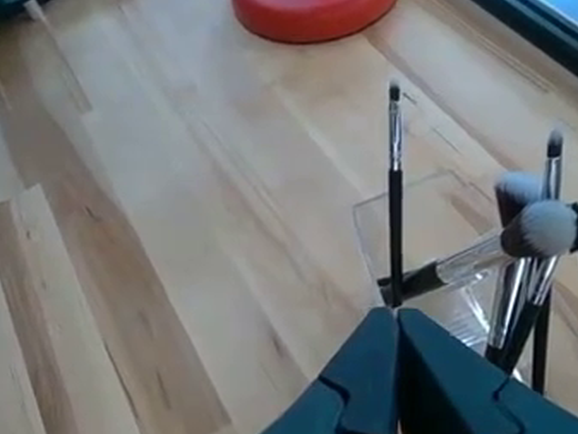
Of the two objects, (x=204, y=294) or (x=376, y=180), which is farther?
(x=376, y=180)

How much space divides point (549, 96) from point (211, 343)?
281 mm

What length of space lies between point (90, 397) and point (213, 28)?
12.33 inches

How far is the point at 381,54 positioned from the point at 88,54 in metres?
0.249

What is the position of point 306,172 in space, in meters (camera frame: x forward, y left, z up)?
(0.378, -0.013, 0.030)

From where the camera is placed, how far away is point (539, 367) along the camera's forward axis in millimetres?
231

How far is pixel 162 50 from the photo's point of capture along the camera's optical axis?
0.480 meters

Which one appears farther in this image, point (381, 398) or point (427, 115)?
point (427, 115)

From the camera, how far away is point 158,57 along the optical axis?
47.5cm

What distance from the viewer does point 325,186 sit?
36.8 cm

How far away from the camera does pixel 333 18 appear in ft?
1.432

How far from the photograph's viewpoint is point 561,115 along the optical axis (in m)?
0.365

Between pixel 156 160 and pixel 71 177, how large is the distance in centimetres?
6.2

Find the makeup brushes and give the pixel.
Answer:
(532,237)

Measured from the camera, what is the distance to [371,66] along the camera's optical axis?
1.393 ft

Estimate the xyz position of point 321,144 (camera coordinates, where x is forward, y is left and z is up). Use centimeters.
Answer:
(39.0, -2.4, 5.0)

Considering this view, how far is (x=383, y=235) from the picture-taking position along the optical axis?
13.32 inches
